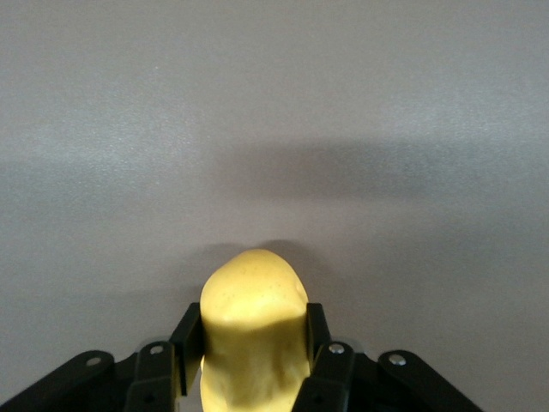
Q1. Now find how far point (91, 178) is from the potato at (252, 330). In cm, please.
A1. 11.5 cm

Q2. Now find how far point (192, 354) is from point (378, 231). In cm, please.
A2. 11.0 cm

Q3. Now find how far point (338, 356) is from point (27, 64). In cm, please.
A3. 19.5 cm

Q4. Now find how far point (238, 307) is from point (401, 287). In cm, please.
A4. 9.7 cm

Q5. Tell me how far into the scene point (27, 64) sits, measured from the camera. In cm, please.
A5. 16.3 cm

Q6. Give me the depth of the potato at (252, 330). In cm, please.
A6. 13.2 cm

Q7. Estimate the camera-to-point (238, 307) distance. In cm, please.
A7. 13.4 cm

